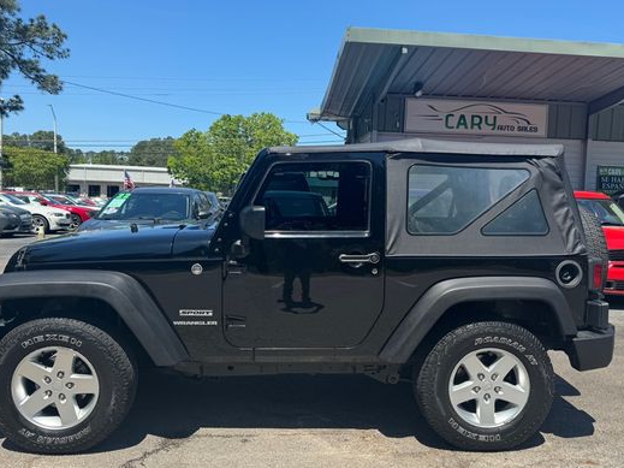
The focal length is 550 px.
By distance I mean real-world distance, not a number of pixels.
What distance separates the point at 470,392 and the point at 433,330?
436mm

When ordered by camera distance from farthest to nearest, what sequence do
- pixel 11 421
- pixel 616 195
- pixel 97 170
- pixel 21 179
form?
pixel 97 170
pixel 21 179
pixel 616 195
pixel 11 421

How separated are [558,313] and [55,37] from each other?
86.0ft

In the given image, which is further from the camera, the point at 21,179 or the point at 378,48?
the point at 21,179

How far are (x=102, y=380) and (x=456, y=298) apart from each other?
2191mm

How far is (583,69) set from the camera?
12646 mm

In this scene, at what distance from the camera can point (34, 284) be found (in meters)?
3.26

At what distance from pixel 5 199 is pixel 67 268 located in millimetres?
19940

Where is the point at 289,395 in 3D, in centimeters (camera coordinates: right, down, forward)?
(-18, 128, 437)

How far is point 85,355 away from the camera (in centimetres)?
327

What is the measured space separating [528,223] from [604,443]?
1.54m

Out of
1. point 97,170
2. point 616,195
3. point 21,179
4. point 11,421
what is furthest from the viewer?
point 97,170

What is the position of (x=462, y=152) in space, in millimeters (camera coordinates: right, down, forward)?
(954, -520, 3493)

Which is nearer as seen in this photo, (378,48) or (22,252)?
(22,252)

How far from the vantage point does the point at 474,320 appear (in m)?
3.56

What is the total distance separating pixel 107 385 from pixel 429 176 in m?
2.37

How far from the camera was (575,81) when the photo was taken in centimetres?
1357

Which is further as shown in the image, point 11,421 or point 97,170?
point 97,170

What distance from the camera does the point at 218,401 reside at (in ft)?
13.9

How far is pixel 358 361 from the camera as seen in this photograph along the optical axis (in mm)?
3479

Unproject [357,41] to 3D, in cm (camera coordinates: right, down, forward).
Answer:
(92, -387, 1099)

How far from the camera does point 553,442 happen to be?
3645mm

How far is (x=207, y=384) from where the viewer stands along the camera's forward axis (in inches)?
181
